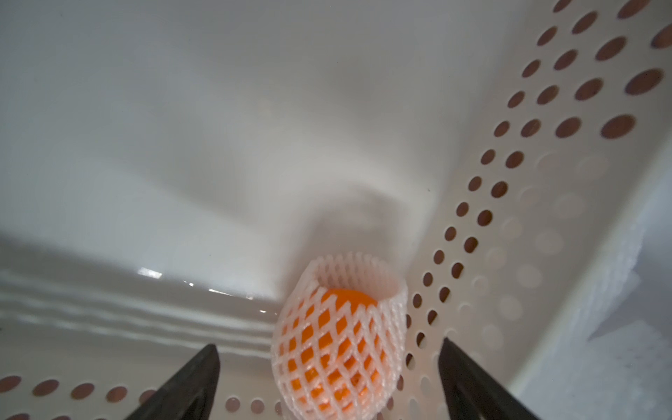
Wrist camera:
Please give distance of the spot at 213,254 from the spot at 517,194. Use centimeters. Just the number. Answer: 15.9
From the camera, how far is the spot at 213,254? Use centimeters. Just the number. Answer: 13.5
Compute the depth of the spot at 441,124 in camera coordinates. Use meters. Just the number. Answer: 0.141
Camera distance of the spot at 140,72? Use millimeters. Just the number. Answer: 105
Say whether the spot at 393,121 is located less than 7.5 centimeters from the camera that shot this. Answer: no
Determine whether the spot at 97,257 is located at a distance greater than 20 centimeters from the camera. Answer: no
